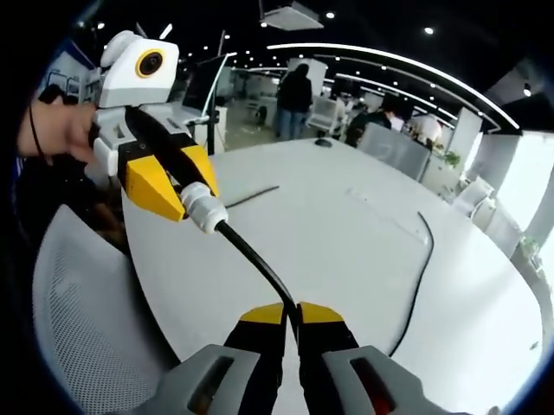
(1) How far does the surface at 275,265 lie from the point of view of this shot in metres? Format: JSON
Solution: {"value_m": 0.307}
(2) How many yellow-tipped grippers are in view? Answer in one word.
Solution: Two
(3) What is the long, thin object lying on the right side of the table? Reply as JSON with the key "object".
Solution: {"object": "black cable"}
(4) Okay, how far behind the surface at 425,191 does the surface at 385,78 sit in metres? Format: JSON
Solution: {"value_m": 2.616}
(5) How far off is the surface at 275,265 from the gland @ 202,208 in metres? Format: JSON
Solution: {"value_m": 0.233}
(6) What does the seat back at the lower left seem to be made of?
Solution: It seems to be made of grey mesh.
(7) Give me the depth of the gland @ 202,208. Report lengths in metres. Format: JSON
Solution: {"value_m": 0.095}
